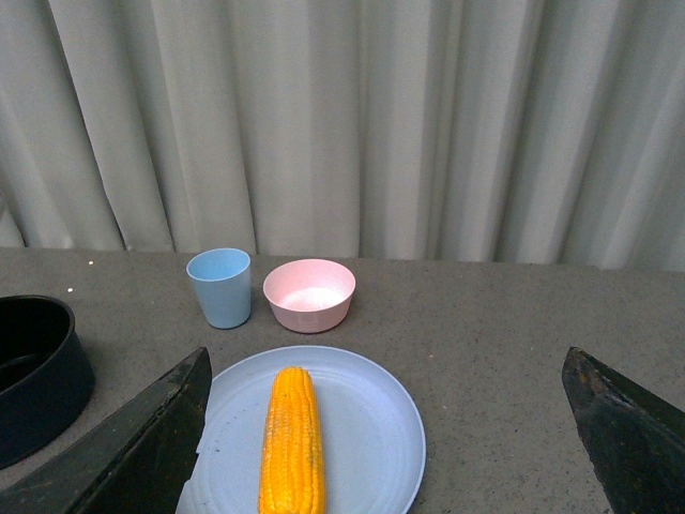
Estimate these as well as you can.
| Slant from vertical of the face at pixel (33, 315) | 5° |
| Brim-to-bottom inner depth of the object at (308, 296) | 41 mm |
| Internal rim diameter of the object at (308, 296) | 113 mm |
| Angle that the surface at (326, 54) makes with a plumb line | 1° |
